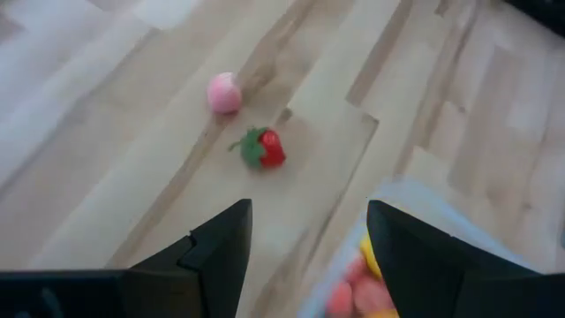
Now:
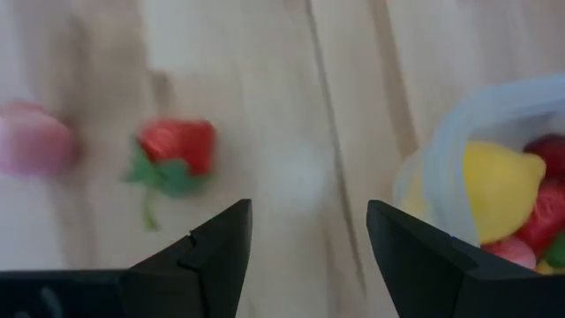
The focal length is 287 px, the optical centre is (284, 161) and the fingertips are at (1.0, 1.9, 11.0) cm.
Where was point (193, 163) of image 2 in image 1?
[269, 158]
